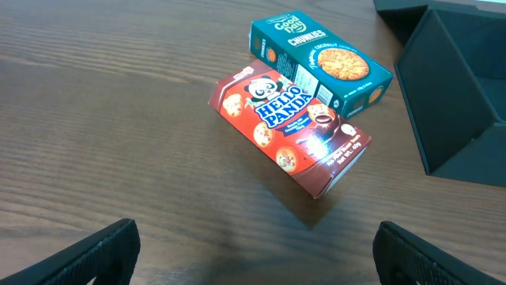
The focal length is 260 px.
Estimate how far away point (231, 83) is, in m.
0.246
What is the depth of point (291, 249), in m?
0.197
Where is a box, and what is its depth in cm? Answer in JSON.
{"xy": [296, 129], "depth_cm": 21.6}
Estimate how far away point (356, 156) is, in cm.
21.1
